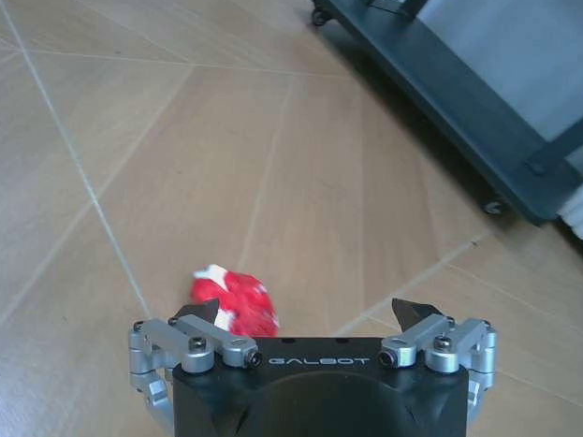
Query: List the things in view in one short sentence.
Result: There is a black and silver gripper, a crumpled red and white item, a tan floor with pale lines, and a dark frame on casters.
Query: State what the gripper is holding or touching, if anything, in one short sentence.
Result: The gripper doesn't appear to be holding anything.
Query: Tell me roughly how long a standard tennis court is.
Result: About 24 metres (78 feet)
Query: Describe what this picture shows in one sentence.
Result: A robot gripper is pointed down at a tan floor where a crumpled red and white item lies, with a dark wheeled frame at the upper right.
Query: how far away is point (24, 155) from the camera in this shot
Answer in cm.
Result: Around 30.7 centimeters
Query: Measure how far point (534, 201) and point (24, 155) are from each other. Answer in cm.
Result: Around 70.0 centimeters
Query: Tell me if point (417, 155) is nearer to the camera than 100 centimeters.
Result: Yes
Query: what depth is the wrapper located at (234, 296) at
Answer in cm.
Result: Around 28.8 centimeters
